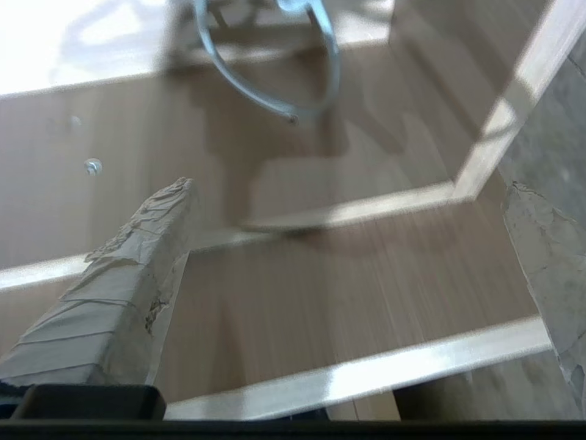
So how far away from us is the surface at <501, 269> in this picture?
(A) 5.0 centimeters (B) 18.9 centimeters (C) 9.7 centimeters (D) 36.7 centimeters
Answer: B
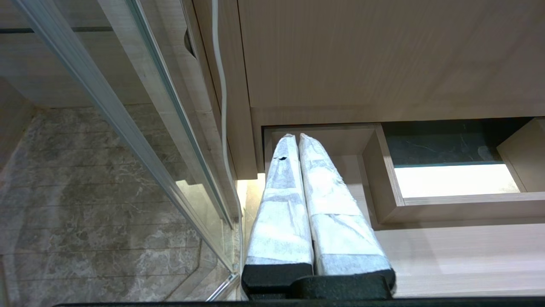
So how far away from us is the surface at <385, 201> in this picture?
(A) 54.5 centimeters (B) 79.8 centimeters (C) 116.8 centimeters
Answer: A
